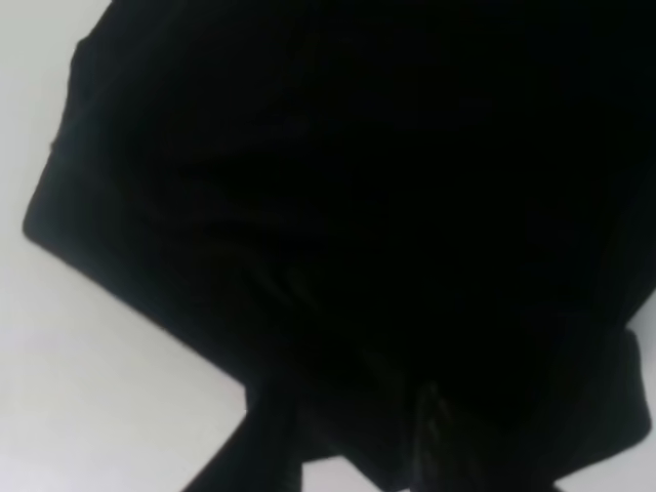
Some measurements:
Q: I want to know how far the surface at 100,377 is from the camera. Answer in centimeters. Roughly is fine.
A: approx. 15cm
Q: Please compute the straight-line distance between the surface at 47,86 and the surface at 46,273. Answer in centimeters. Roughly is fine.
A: approx. 4cm
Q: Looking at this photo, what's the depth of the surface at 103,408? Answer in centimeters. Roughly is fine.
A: approx. 16cm
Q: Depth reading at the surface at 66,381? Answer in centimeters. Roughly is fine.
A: approx. 15cm
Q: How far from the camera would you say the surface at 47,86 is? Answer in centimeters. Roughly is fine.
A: approx. 15cm
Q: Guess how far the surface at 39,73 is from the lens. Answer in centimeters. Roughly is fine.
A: approx. 15cm
